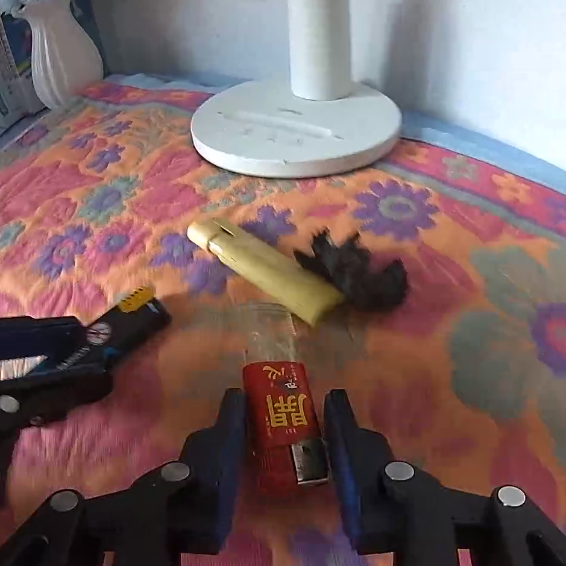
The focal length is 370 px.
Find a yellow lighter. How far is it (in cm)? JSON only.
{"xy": [305, 293], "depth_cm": 14.9}
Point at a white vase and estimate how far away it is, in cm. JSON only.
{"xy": [67, 61], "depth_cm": 31.3}
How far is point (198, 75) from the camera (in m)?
0.391
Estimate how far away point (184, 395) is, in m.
0.139
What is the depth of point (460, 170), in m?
0.217
